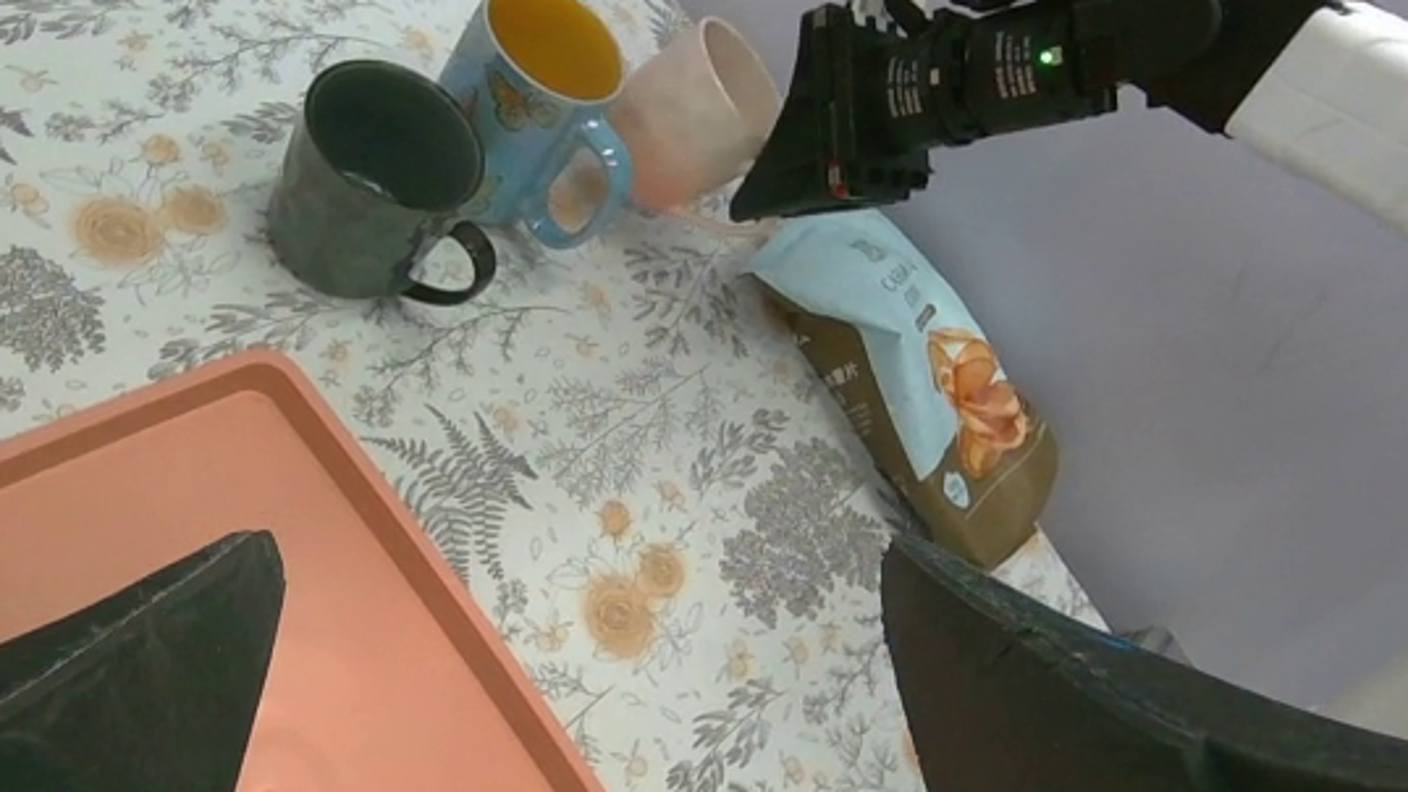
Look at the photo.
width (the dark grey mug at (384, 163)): 9.7 centimetres
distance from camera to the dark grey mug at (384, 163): 55.5 centimetres
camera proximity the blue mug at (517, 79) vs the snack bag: the blue mug
